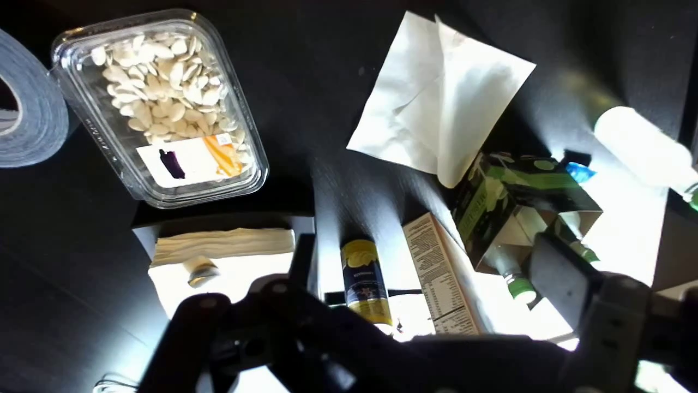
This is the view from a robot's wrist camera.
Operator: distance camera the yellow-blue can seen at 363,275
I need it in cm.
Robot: It's roughly 52.5 centimeters from the lens.
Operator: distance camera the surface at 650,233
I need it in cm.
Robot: It's roughly 64.4 centimeters from the lens.
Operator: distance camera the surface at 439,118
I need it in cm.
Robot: It's roughly 42.7 centimeters from the lens.
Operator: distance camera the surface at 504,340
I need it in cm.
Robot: It's roughly 9.6 centimeters from the lens.
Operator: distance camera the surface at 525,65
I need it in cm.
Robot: It's roughly 43.7 centimeters from the lens.
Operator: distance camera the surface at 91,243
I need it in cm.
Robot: It's roughly 53.2 centimeters from the lens.
